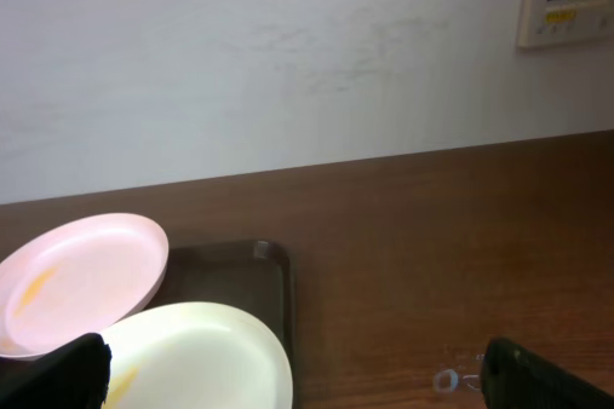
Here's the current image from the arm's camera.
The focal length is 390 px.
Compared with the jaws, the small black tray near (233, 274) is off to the left.
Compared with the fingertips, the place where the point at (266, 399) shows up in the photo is lower.
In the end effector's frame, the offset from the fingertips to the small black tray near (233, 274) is 0.063 m to the left, 0.154 m down and 0.268 m forward.
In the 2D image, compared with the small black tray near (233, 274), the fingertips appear lower.
